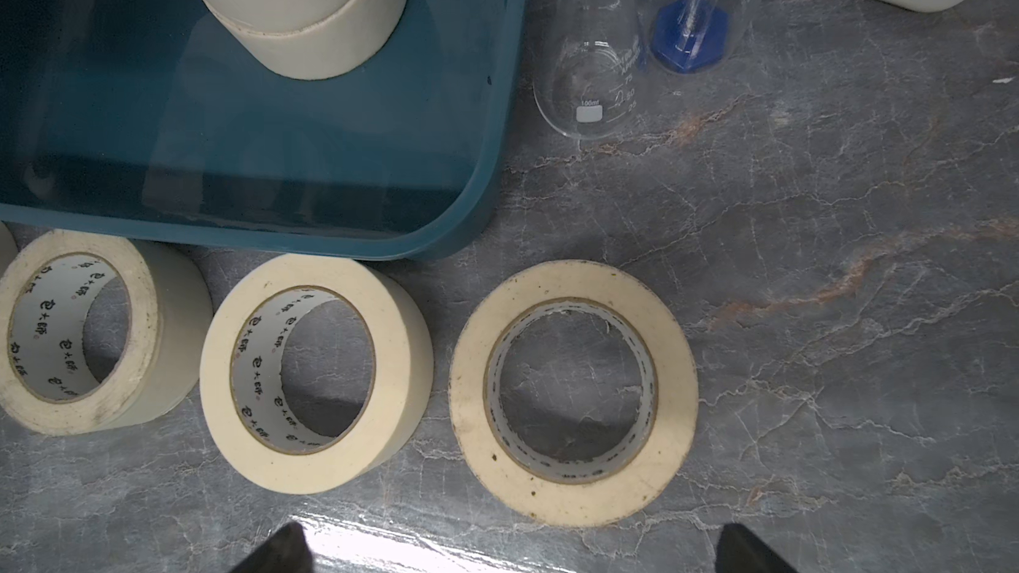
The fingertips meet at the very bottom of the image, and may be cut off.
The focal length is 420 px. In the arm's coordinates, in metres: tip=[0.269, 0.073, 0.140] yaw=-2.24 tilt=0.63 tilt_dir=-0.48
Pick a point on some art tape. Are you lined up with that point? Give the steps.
Art tape: at (217, 375)
Going straight down, the gripper lands at: (539, 463)
Error right in the image ≈ -0.169 m
Error up in the image ≈ 0.038 m
Image right, in the arm's axes = (cos(yaw), sin(yaw)) = (cos(-2.24), sin(-2.24)) = (-0.620, -0.784)
Image up, in the arm's axes = (-sin(yaw), cos(yaw)) = (0.784, -0.620)
Move = error right × image right + error up × image up = -0.169 × (-0.620, -0.784) + 0.038 × (0.784, -0.620) = (0.135, 0.109) m
Goal = tip + move = (0.269, 0.073) + (0.135, 0.109) = (0.404, 0.182) m
Distance to move = √(0.135² + 0.109²) = 0.174 m
Lined up (within 0.02 m)? 0.174 ≥ 0.02, so no
